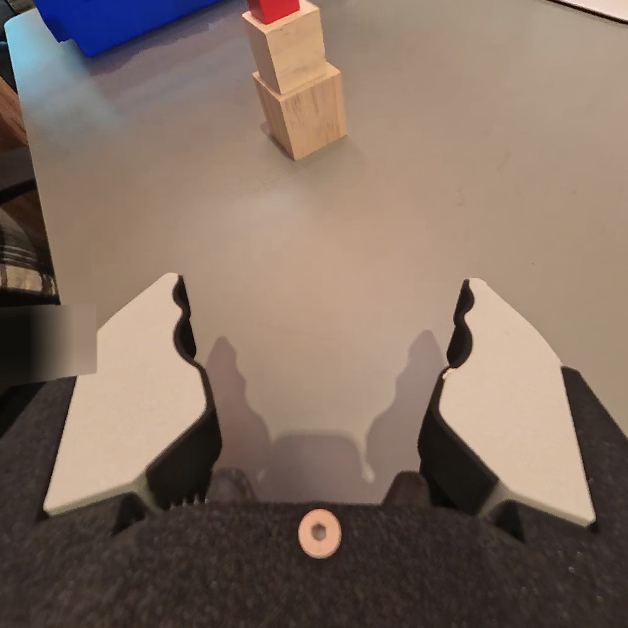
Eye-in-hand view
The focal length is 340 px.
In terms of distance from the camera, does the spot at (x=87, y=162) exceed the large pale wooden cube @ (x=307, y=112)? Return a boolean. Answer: true
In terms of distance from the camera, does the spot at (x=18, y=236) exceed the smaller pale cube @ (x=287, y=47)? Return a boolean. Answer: true
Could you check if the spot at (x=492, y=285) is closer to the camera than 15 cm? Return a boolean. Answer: false
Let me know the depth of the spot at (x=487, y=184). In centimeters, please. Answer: 23.1
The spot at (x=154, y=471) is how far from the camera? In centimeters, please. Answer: 6.3
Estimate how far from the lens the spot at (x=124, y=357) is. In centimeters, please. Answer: 8.5
